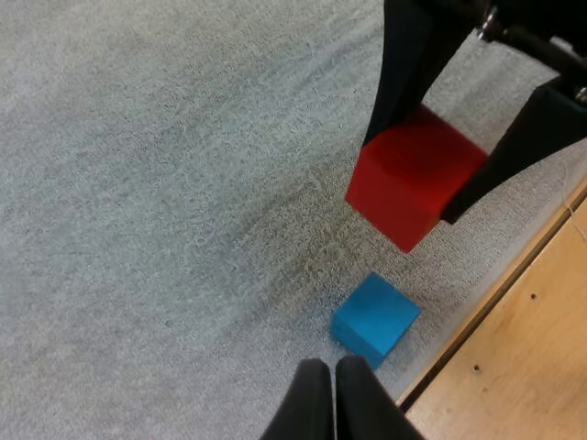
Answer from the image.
Taking the blue cube at (x=375, y=317) as the closer one, how much farther is the spot at (x=488, y=71)?
[A] 14.3 cm
[B] 27.6 cm
Answer: A
I need to know: is the red cube at (x=418, y=176) nearer the camera than the spot at (x=335, y=259) is?
[A] No
[B] Yes
Answer: B
Check if the spot at (x=80, y=261) is closer to camera than the spot at (x=294, y=97).
[A] Yes
[B] No
Answer: A
Tell me how far it is between the red cube at (x=418, y=176) and the blue cube at (x=375, y=317).
[A] 7.4 cm
[B] 47.3 cm
[C] 13.7 cm
[D] 25.4 cm
Answer: C
In this picture, how far from the camera is the spot at (x=370, y=155)?
[A] 22.8 cm
[B] 44.2 cm
Answer: A
is the spot at (x=144, y=296) closer than 30 cm to the camera
[A] No
[B] Yes
Answer: A
